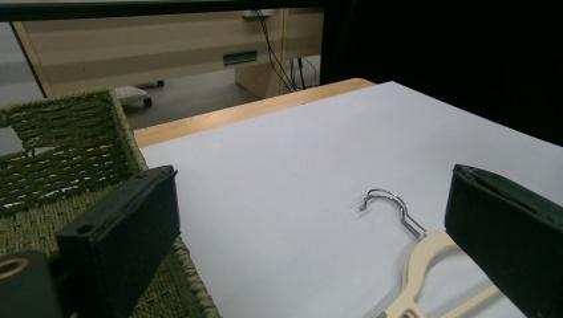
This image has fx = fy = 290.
| the spot at column 52, row 106 camera range | 0.9 ft |
| the spot at column 189, row 106 distance from lens | 6.2 ft |
| direct distance the spot at column 242, row 289–the spot at column 189, row 106 | 5.9 ft |
| the spot at column 213, row 16 distance from viewpoint | 4.6 ft |
| farther of the spot at column 242, row 289 and the spot at column 314, row 84 | the spot at column 314, row 84 |
